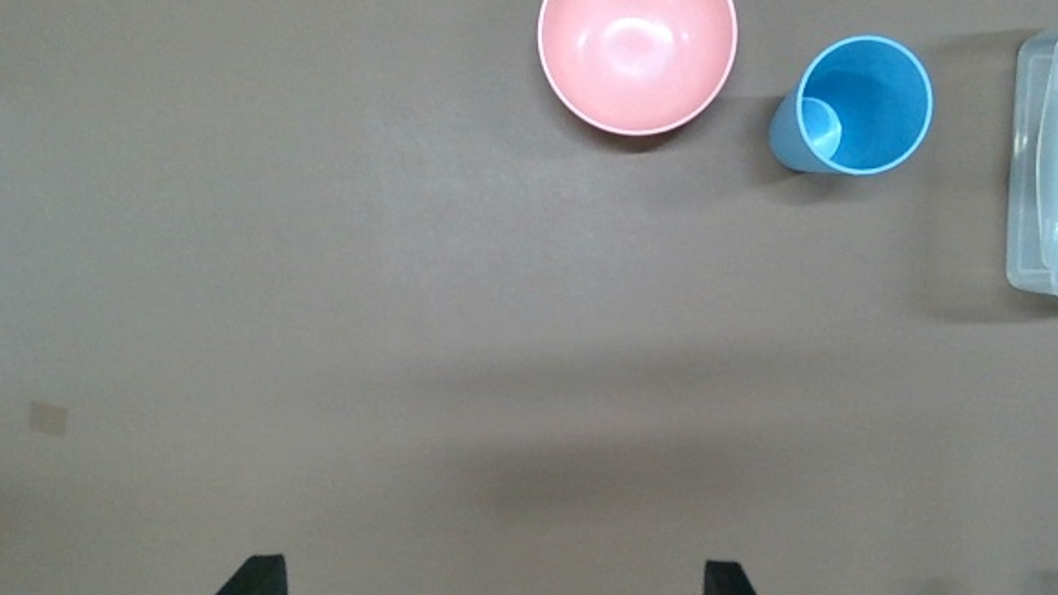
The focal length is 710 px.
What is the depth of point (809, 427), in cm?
55.7
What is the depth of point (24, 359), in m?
0.561
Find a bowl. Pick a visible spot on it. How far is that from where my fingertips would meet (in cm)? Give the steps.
Where the fingertips would meet: at (501, 575), depth: about 16.4 cm
Bowl: at (639, 26), depth: about 52.0 cm
Forward = object depth - fingertip depth = 52.0 - 16.4 = 35.6 cm
Right of the fingertips: about 7.8 cm
Down from the fingertips: about -27.4 cm
Total distance = sqrt(forward^2 + right^2 + down^2) = sqrt(35.6^2 + 7.8^2 + (-27.4)^2) = 45.6 cm
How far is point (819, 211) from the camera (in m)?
0.544
